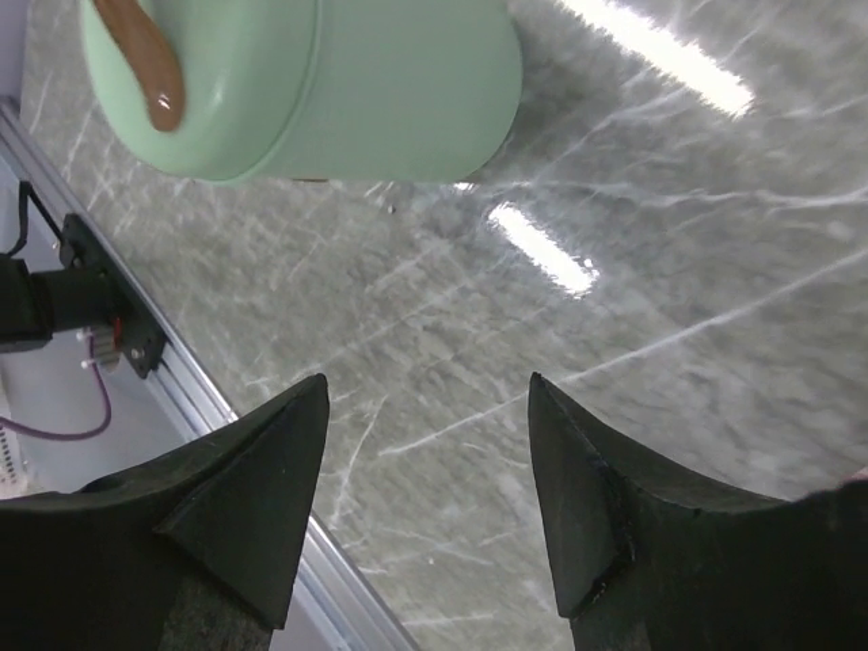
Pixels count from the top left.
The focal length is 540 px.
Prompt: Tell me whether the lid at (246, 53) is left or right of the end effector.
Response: left

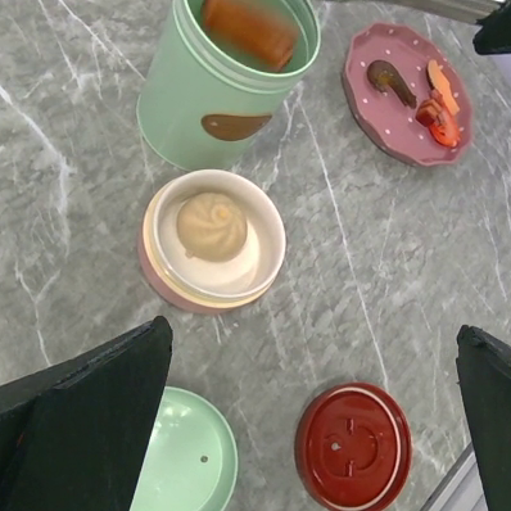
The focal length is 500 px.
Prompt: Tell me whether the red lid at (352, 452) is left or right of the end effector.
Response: right

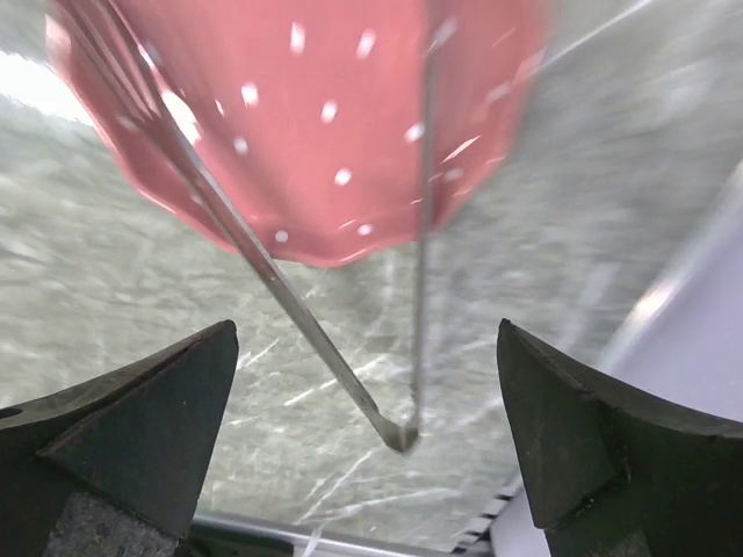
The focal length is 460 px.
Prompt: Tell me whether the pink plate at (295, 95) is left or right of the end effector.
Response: left

